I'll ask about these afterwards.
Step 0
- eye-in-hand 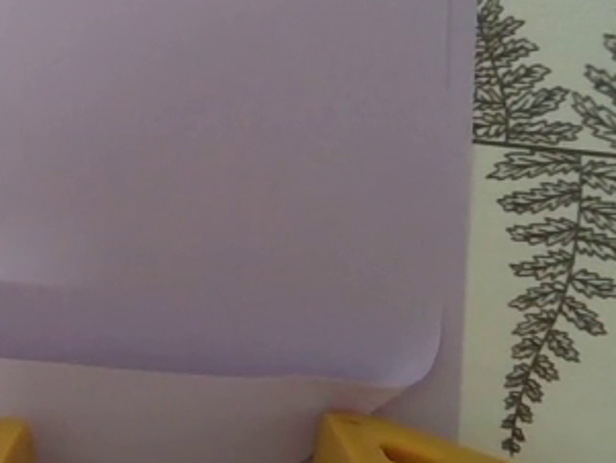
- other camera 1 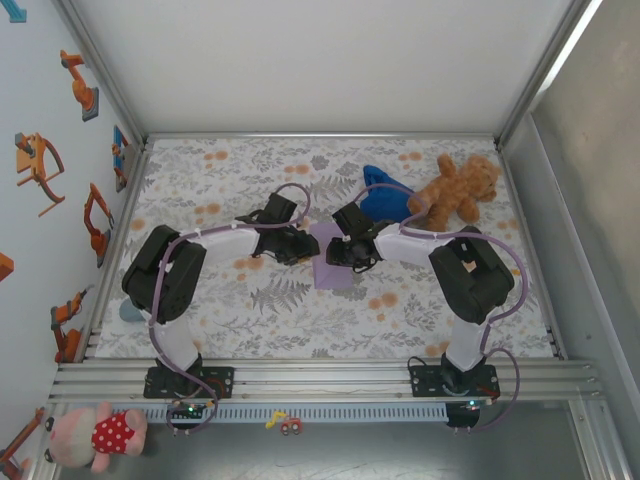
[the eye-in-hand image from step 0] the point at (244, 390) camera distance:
0.096m
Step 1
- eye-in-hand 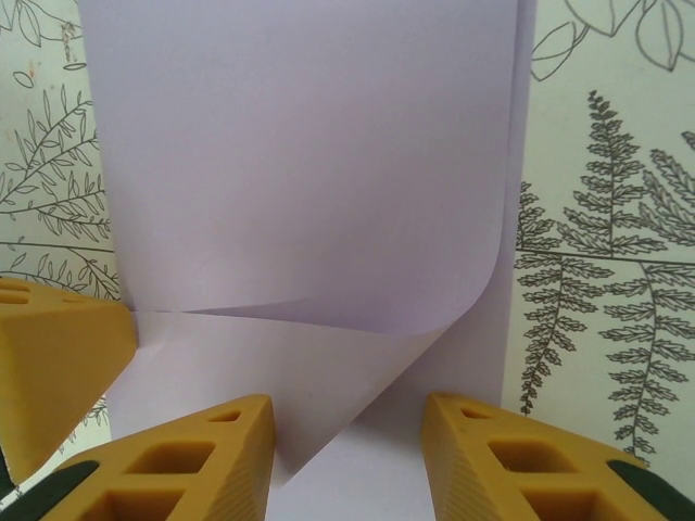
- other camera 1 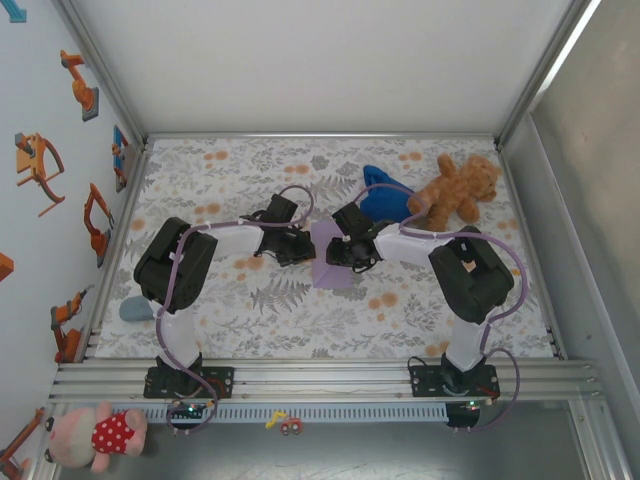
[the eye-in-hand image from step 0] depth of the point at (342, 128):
0.088m
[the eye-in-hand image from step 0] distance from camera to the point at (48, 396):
0.101m
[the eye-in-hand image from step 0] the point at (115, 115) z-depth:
0.092m
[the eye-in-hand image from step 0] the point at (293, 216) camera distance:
0.092m
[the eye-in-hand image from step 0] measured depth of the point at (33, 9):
0.091m
